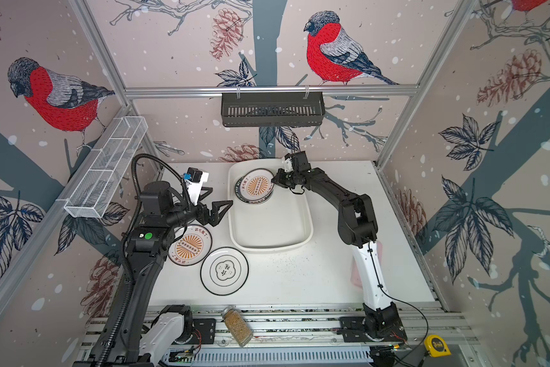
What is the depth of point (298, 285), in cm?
85.1
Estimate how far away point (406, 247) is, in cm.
94.4
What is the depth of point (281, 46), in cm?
85.4
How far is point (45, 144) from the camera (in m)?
0.63
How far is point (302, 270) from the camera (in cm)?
88.1
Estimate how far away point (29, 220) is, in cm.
58.4
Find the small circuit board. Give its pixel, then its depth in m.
(175, 357), 0.719 m
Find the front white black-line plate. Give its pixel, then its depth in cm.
(224, 271), 87.1 cm
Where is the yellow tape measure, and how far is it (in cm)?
(435, 346), 69.7 cm
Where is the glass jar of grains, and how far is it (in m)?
(237, 323), 0.723 m
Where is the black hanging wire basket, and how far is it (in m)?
(247, 111), 1.080 m
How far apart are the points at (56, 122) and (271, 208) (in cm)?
80.4
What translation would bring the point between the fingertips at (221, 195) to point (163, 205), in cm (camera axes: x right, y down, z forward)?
-10.9, 1.5, -16.0
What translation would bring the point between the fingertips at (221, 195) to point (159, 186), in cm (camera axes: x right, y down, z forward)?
-12.2, -2.8, -15.7
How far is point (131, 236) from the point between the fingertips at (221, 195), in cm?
27.0
